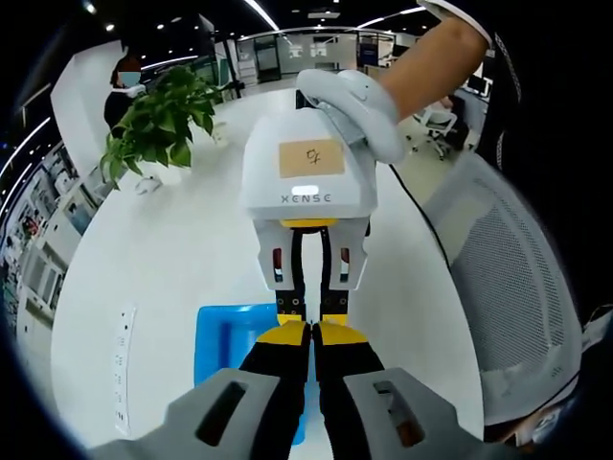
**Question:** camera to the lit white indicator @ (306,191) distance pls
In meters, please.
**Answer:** Roughly 0.077m from the viewpoint.

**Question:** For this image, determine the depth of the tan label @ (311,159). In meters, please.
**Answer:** It's roughly 0.077m from the lens.

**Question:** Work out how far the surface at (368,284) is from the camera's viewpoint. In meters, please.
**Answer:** 0.275m from the camera.

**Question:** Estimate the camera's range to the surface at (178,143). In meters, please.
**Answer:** Approximately 0.394m.

